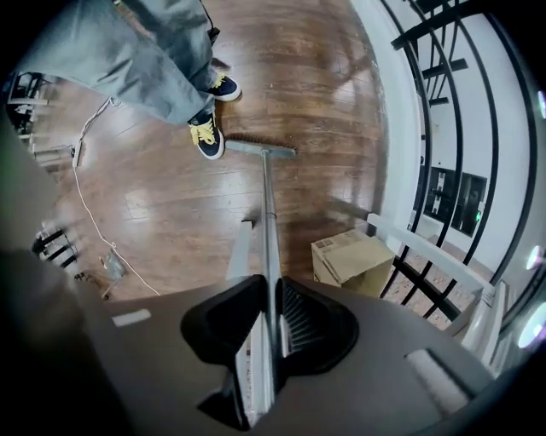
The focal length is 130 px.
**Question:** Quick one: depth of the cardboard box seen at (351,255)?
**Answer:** around 47.3cm

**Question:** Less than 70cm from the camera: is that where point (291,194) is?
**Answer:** yep

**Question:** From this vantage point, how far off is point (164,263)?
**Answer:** around 58.4cm

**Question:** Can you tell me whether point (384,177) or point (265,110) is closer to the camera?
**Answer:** point (265,110)

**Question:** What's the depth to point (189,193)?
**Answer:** around 48.7cm

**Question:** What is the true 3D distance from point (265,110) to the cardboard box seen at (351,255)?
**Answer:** around 66.7cm

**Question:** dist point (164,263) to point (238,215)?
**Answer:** around 56.3cm

